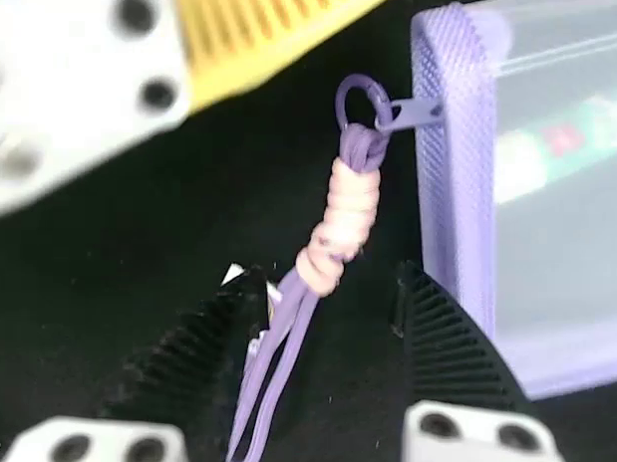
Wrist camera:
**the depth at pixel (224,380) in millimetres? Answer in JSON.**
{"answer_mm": 99}

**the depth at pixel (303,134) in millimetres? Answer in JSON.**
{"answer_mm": 147}

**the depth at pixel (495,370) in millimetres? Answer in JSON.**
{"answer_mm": 91}

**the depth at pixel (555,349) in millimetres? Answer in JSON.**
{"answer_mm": 176}

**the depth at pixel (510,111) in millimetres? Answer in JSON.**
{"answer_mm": 140}

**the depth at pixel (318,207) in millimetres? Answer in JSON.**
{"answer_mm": 156}

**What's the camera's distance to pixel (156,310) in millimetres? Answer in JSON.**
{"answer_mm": 171}

